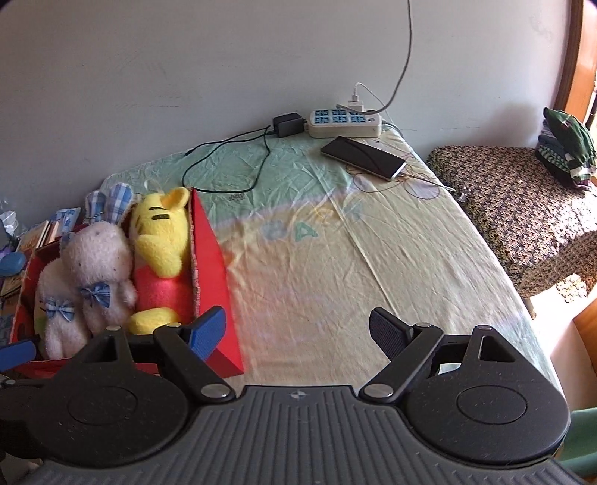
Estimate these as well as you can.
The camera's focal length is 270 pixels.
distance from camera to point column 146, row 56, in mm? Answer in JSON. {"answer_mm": 429}
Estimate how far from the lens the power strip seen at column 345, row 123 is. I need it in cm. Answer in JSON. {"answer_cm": 55.3}
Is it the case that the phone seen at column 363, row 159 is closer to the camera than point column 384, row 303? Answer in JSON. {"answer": false}
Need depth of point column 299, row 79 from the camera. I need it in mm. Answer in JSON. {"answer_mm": 563}
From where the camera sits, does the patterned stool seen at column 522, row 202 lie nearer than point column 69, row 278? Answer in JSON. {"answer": false}
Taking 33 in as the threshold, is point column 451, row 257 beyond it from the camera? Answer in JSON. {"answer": false}
